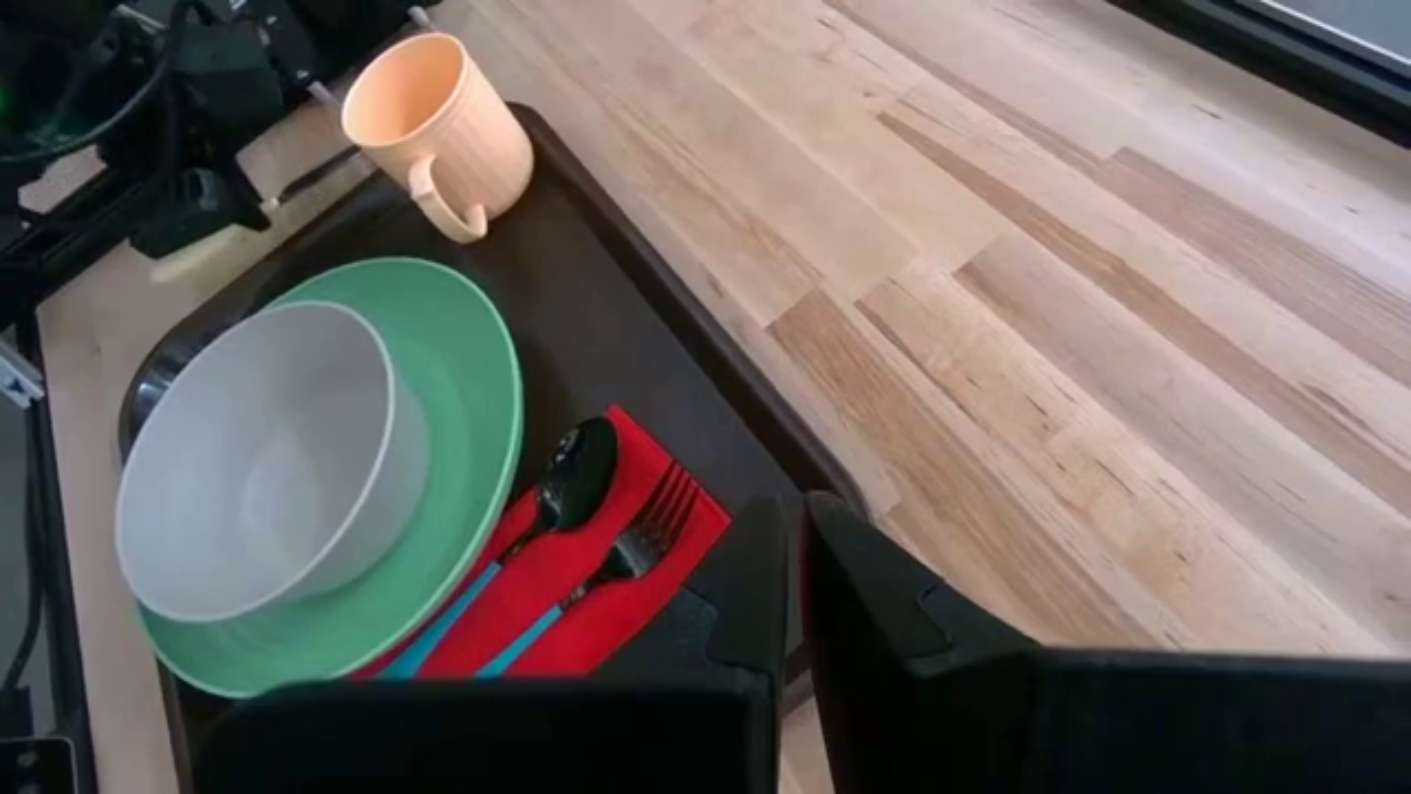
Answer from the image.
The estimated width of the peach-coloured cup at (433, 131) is 7.8 centimetres.
